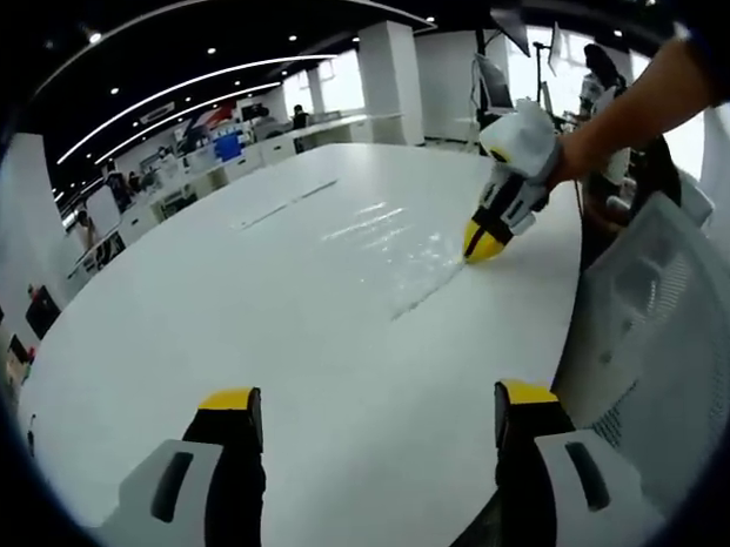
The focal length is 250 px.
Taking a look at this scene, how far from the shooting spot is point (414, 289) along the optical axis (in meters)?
0.281

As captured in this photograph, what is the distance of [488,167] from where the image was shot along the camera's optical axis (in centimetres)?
61.4

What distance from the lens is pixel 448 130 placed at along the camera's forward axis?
3.894 meters

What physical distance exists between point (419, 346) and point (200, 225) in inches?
26.79

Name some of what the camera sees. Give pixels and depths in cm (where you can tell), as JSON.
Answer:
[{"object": "pillar", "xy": [392, 80], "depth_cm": 349.3}, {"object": "white table", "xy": [227, 297], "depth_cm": 32.1}, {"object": "grey mesh chair", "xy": [656, 321]}, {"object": "clear resealable bag", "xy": [386, 241]}]

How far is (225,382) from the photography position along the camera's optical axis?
21.3 centimetres

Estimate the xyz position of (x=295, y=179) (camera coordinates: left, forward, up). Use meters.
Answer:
(0.226, 0.746, 0.305)

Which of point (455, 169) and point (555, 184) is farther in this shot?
point (455, 169)

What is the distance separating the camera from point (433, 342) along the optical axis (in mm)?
222

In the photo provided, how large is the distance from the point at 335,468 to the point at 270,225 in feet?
1.484

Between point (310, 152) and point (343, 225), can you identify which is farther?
point (310, 152)

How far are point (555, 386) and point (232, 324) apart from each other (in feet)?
1.182

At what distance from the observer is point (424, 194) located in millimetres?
491

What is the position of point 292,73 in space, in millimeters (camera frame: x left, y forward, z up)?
(1986, 4788, 5272)

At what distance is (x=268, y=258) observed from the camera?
382mm

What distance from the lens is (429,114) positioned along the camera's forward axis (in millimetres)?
3939

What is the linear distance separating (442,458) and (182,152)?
589.6 cm

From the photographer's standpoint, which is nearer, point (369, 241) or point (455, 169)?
point (369, 241)
